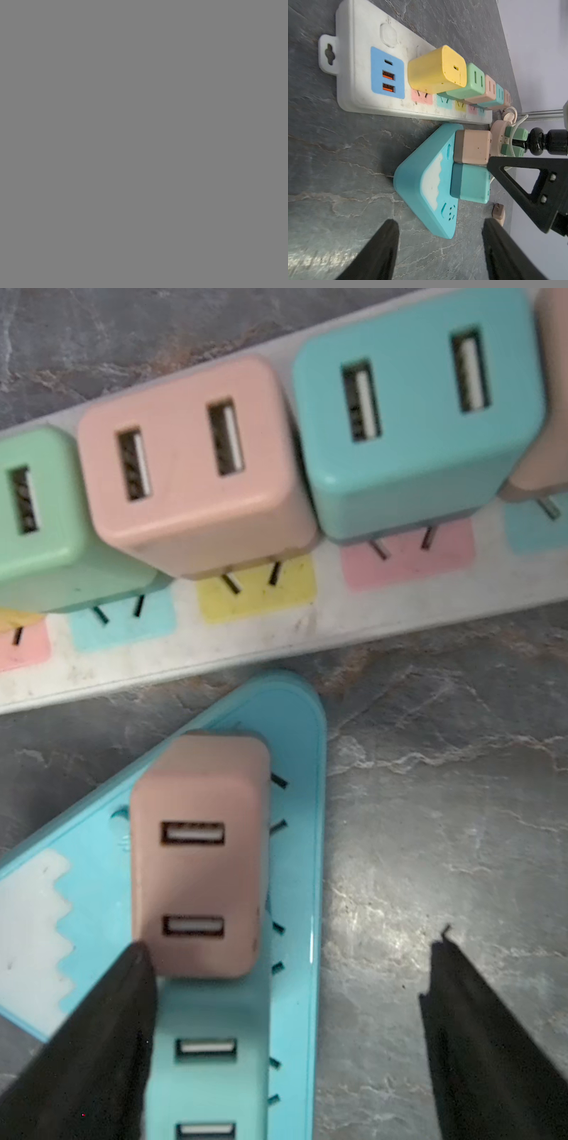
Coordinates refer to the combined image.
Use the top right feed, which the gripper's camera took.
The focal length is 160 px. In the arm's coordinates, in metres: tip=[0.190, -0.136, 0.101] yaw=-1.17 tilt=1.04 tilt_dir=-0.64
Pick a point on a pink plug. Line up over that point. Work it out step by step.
Pink plug: pixel (472, 146)
Where the gripper would land: (360, 195)
Offset right in the picture ≈ 0.107 m
Offset up in the picture ≈ 0.039 m
Picture right, in the arm's axes = (cos(yaw), sin(yaw)) = (cos(-1.17), sin(-1.17)) = (0.390, -0.921)
Picture up, in the arm's axes = (-sin(yaw), cos(yaw)) = (0.921, 0.390)
Move = offset right * picture right + offset up * picture up = 0.107 * (0.390, -0.921) + 0.039 * (0.921, 0.390) = (0.078, -0.083) m
Target = tip + move = (0.190, -0.136) + (0.078, -0.083) = (0.268, -0.219) m
Length of the move = sqrt(0.078^2 + (-0.083)^2) = 0.114 m
Lined up already (within 0.02 m)? 0.114 >= 0.02, so no
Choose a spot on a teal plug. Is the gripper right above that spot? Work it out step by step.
Teal plug: pixel (470, 183)
Where the gripper would land: (360, 195)
Offset right in the picture ≈ 0.100 m
Offset up in the picture ≈ -0.002 m
Picture right, in the arm's axes = (cos(yaw), sin(yaw)) = (cos(-1.17), sin(-1.17)) = (0.390, -0.921)
Picture up, in the arm's axes = (-sin(yaw), cos(yaw)) = (0.921, 0.390)
Move = offset right * picture right + offset up * picture up = 0.100 * (0.390, -0.921) + (-0.002) * (0.921, 0.390) = (0.037, -0.093) m
Target = tip + move = (0.190, -0.136) + (0.037, -0.093) = (0.227, -0.229) m
Length of the move = sqrt(0.037^2 + (-0.093)^2) = 0.100 m
Lined up (within 0.02 m)? 0.100 >= 0.02, so no
